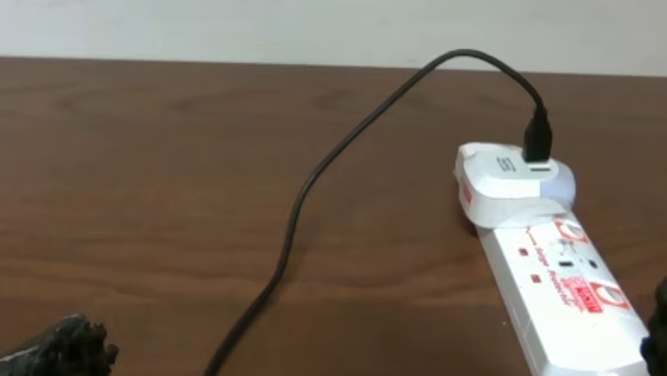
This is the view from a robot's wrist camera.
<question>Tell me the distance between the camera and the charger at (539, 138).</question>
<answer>Approximately 34.4 centimeters.</answer>
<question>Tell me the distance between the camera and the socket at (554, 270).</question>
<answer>Approximately 31.2 centimeters.</answer>
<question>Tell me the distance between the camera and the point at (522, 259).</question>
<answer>Approximately 31.9 centimeters.</answer>
